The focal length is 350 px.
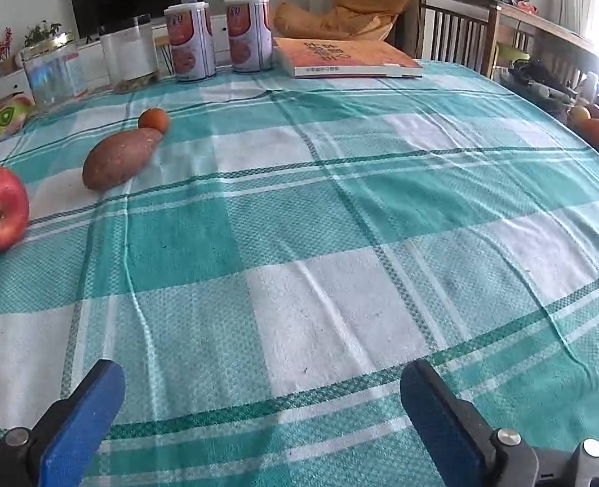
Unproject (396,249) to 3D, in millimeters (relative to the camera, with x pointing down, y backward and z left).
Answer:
(3, -202, -58)

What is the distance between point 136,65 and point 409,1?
2074 millimetres

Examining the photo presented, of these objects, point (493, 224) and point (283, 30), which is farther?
point (283, 30)

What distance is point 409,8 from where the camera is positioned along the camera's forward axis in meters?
1.884

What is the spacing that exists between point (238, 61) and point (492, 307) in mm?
465

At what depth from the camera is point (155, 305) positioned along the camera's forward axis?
168mm

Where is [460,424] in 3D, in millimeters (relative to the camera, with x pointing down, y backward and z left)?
(45, -74, -43)

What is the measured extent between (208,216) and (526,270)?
212 millimetres

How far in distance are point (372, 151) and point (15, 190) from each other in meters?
0.286

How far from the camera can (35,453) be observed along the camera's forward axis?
1.97 inches

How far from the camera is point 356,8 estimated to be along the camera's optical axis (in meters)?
1.862

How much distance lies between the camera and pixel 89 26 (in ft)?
6.455

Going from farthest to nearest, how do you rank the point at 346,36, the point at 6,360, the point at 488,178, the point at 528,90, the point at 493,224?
the point at 346,36 → the point at 528,90 → the point at 488,178 → the point at 493,224 → the point at 6,360

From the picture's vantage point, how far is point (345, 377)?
14.1 centimetres

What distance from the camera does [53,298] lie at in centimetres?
16.7

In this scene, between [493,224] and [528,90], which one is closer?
[493,224]

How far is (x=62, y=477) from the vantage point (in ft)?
0.174
